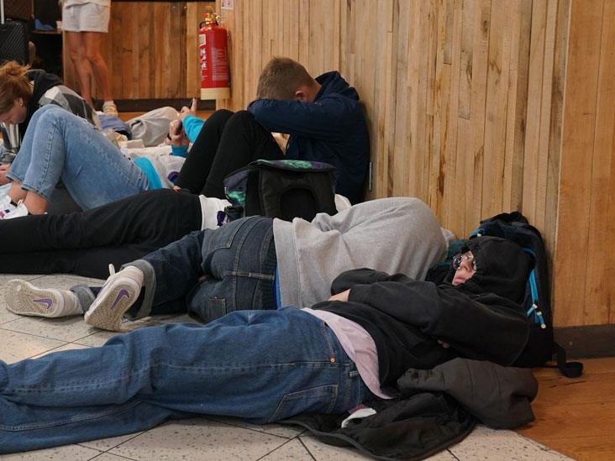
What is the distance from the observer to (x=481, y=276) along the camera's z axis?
8.37 feet

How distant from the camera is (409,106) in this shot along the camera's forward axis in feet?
11.9

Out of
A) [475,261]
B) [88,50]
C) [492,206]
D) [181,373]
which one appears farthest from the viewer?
[88,50]

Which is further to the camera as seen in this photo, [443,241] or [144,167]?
[144,167]

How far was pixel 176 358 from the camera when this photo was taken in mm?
2101

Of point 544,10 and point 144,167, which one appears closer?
point 544,10

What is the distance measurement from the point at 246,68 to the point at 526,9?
11.1ft

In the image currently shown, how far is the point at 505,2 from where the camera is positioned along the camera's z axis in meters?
2.92

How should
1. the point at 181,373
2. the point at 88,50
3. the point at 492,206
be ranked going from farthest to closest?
1. the point at 88,50
2. the point at 492,206
3. the point at 181,373

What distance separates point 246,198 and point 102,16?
5247 mm

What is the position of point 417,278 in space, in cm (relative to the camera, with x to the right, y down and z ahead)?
(32, 14, 276)

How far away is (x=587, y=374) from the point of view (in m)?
2.70

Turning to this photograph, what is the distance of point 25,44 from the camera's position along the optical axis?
796 cm

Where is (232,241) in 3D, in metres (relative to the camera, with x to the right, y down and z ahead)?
(-0.22, 0.03, 2.79)

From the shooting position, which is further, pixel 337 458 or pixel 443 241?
pixel 443 241

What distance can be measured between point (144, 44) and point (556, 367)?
23.8 feet

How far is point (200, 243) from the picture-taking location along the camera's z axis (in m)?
2.99

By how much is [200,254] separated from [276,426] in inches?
33.5

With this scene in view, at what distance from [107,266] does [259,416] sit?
141cm

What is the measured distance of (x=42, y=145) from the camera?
3730 mm

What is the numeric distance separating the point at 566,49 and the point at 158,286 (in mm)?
1366

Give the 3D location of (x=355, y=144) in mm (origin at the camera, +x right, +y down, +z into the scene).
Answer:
(205, -365, 4043)

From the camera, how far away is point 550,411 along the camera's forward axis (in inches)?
95.9
